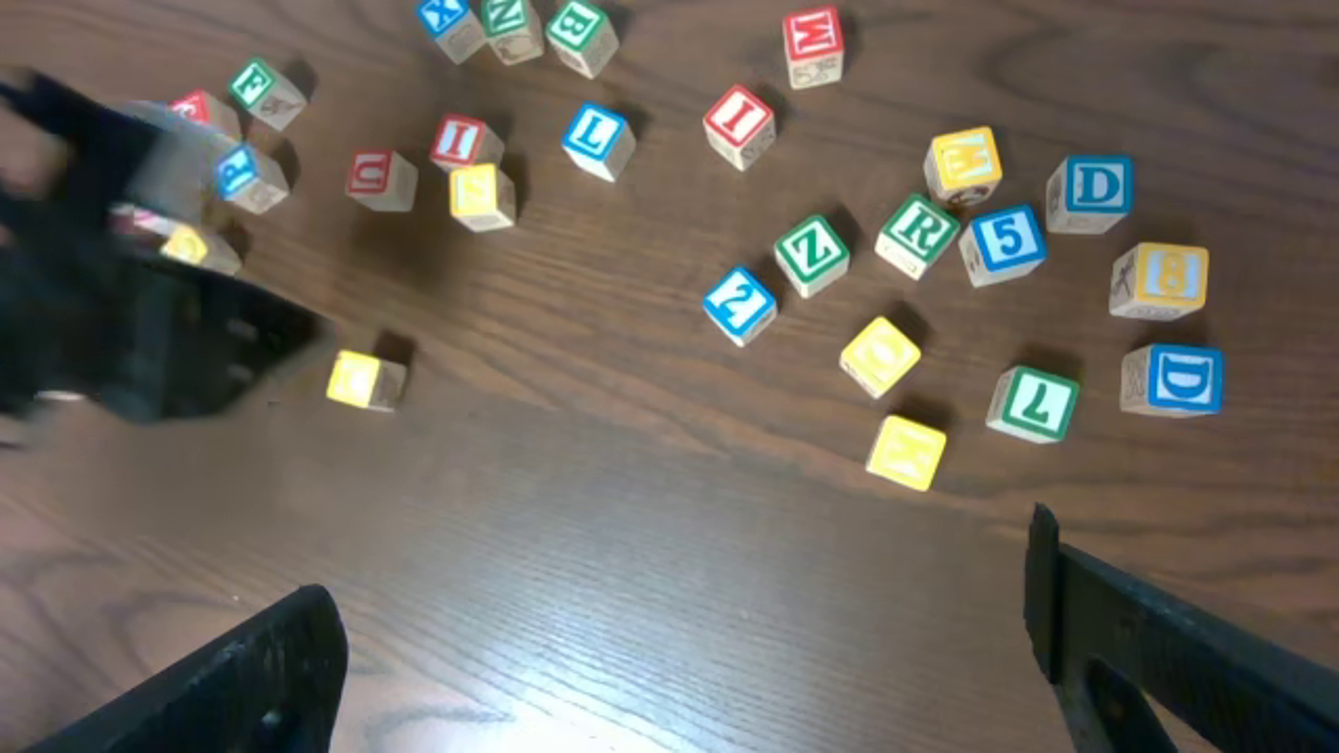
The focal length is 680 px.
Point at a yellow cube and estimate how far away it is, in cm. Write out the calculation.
Location: (909, 446)
Endpoints: (877, 441), (936, 464)
Span in pixels = sqrt((936 - 877)**2 + (464 - 441)**2) = 63 px
Actual span ~ 3.0 cm
Distance = focal length * actual span / span in pixels = 680 * 3.0 / 63 = 32.4 cm
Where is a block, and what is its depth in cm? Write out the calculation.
Location: (1160, 272)
Endpoints: (1156, 318), (1162, 245)
Span in pixels = sqrt((1162 - 1156)**2 + (318 - 245)**2) = 73 px
Actual span ~ 3.6 cm
Distance = focal length * actual span / span in pixels = 680 * 3.6 / 73 = 33.5 cm
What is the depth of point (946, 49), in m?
0.397
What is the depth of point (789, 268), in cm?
36.8
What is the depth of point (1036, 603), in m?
0.093
